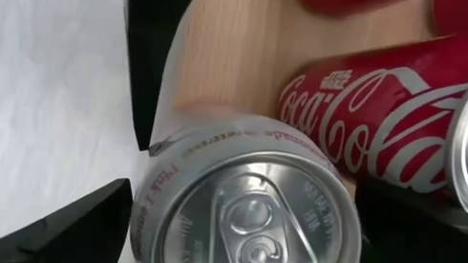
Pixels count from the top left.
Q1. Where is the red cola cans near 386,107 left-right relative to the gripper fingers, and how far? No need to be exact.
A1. right: 2 in

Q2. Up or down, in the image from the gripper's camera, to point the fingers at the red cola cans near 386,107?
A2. up

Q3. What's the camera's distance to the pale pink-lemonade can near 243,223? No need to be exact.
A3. around 3 in

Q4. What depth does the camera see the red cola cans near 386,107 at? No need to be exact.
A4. around 4 in

